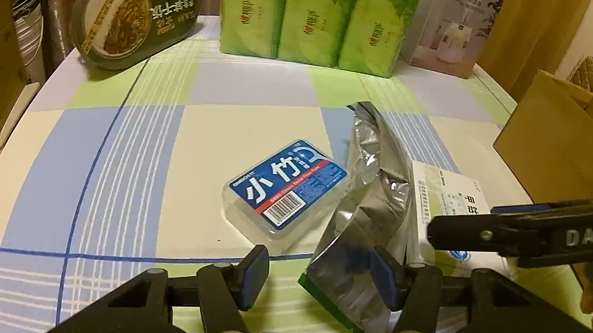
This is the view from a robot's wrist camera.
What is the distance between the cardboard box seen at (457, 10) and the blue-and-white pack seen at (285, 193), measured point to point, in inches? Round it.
~17 inches
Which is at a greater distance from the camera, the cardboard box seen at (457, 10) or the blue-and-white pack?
the cardboard box
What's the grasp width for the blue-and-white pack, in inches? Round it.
~2 inches
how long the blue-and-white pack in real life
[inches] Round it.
~3 inches
